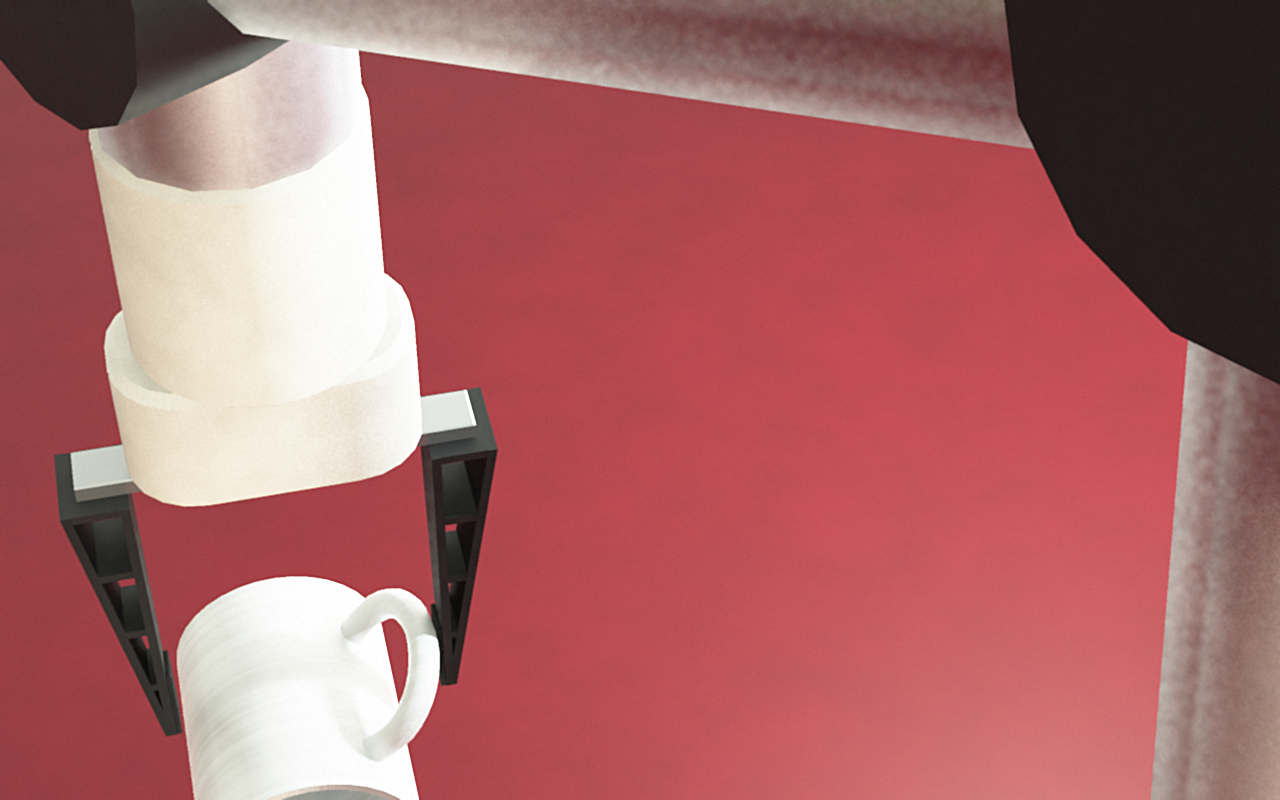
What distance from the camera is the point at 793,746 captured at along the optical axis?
49.33 inches

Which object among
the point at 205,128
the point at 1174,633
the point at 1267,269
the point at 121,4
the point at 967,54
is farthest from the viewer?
the point at 205,128

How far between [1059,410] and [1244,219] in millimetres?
1156

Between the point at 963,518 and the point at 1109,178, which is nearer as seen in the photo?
the point at 1109,178

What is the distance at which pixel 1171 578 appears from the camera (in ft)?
1.373

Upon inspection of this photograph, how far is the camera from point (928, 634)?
1318mm

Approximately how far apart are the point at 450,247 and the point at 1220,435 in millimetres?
1296

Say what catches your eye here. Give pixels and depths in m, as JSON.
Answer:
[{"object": "mug", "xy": [303, 693], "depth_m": 0.788}]

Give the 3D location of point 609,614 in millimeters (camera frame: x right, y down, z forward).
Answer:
(-17, 123, 1342)

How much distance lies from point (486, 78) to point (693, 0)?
56.82 inches

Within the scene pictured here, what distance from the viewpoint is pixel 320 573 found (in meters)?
1.380

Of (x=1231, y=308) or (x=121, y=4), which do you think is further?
(x=121, y=4)

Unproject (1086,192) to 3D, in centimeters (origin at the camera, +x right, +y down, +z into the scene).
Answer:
(6.8, -3.2, 35.6)

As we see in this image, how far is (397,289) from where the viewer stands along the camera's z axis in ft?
2.291

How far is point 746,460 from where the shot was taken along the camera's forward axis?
144.9cm

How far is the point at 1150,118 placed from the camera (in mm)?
340

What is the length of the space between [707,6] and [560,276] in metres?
1.204

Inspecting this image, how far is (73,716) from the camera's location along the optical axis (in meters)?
1.292
